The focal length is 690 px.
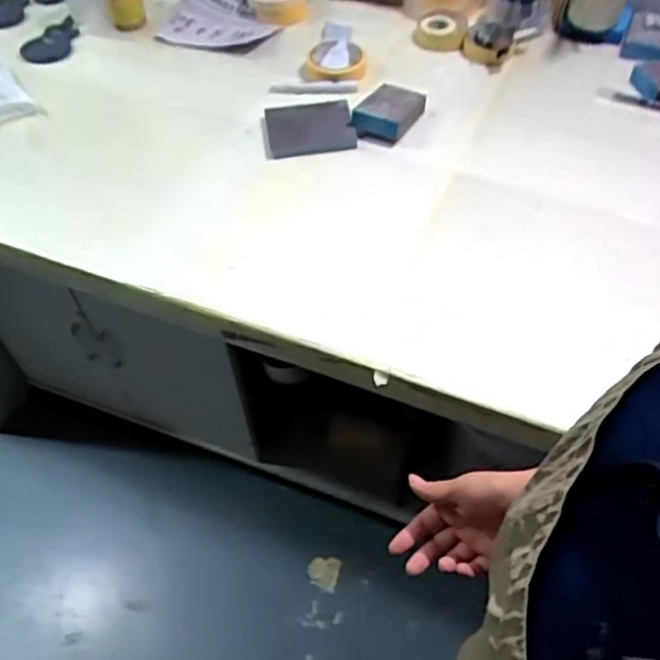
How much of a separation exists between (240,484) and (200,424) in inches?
5.98

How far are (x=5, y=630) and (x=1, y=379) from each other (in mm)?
507

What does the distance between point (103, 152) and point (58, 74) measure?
0.157 meters

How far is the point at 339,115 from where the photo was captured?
3.036 ft

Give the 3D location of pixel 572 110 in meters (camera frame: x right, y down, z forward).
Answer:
(0.330, -0.296, 0.955)

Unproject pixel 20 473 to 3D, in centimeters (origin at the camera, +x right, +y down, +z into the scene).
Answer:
(-67.4, 31.3, 148.3)

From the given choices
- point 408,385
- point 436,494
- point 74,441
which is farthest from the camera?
point 74,441

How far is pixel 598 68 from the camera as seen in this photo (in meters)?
0.985

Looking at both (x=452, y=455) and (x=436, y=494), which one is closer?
(x=436, y=494)

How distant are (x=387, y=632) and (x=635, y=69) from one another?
40.20 inches

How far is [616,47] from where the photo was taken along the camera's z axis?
1006 mm

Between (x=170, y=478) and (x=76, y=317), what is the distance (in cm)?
40.5

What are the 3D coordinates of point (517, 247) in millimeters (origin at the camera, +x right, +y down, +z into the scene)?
(224, -98, 829)

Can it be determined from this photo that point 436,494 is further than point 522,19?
No

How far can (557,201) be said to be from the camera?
0.873 m

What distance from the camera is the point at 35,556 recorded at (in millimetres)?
1374

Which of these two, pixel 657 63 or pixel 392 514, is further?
pixel 392 514

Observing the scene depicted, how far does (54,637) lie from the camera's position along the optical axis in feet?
4.165

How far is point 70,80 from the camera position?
1.035 meters

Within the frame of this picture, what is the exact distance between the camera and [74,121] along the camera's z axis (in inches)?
39.34

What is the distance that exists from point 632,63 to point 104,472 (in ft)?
4.042

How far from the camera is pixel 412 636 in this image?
1.254 meters

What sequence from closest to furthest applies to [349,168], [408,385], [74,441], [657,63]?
1. [408,385]
2. [349,168]
3. [657,63]
4. [74,441]
